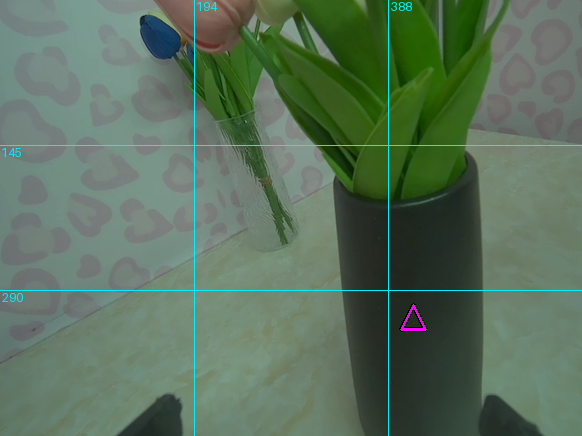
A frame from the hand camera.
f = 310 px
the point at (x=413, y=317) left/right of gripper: right
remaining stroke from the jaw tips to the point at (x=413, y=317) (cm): 5.7
